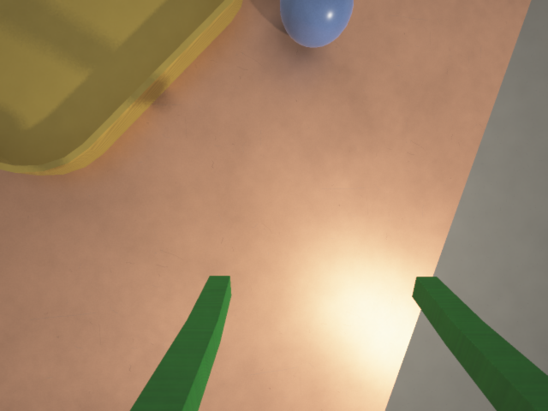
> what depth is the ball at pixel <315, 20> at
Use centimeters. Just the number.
18.1
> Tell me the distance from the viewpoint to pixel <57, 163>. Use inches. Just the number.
6.6
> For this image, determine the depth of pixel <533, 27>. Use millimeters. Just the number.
1339
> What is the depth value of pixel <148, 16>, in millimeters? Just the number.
195
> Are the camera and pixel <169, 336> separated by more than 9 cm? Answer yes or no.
Yes.
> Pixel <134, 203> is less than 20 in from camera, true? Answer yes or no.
Yes.
